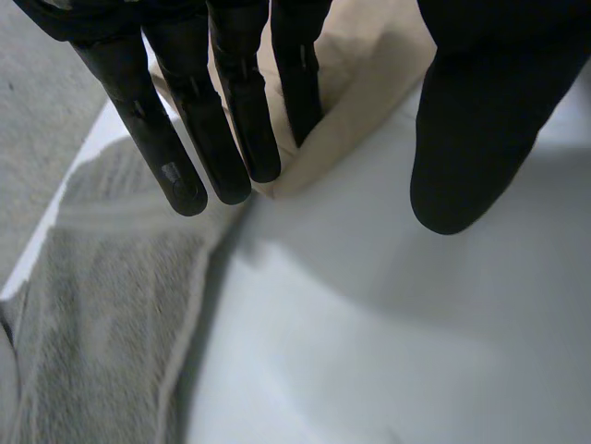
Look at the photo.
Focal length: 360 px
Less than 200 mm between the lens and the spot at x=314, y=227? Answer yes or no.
Yes.
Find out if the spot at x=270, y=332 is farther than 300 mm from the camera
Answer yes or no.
No.
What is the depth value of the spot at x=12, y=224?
504 mm.
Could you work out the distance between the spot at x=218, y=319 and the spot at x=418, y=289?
86 mm.
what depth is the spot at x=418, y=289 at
118 mm.
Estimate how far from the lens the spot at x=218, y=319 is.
158 mm.
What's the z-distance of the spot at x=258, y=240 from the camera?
165 mm.
